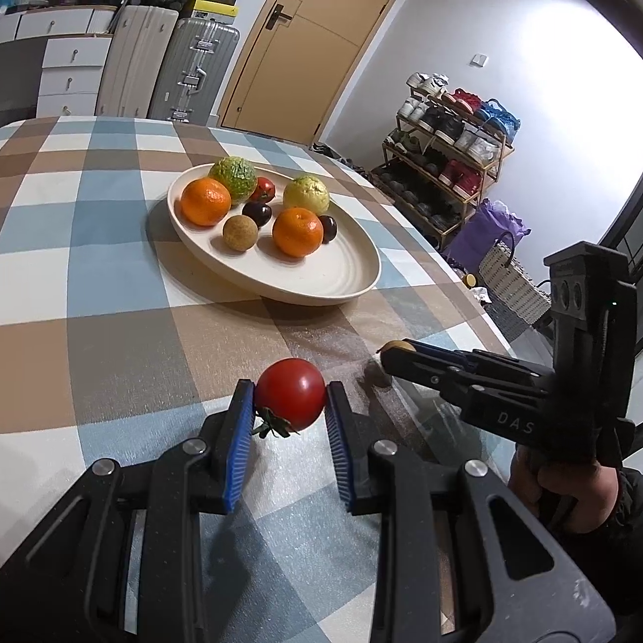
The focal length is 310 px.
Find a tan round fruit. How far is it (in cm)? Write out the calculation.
Position in the image: (241, 233)
Edge pixels: (240, 215), (240, 251)
Span in the image = 251 - 215 = 36 px
True span: about 2.8 cm
Depth = focal length * true span / span in the image = 310 * 2.8 / 36 = 24.1 cm
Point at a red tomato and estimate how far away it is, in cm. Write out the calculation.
Position in the image: (291, 387)
Edge pixels: (263, 373), (322, 410)
Span in the image = sqrt((322 - 263)^2 + (410 - 373)^2) = 70 px
True span: about 2.8 cm
Depth = focal length * true span / span in the image = 310 * 2.8 / 70 = 12.4 cm
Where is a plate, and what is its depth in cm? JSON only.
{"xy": [337, 273], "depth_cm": 27.3}
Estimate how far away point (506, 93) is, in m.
1.116
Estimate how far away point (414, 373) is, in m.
0.180
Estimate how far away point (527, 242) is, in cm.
127.6
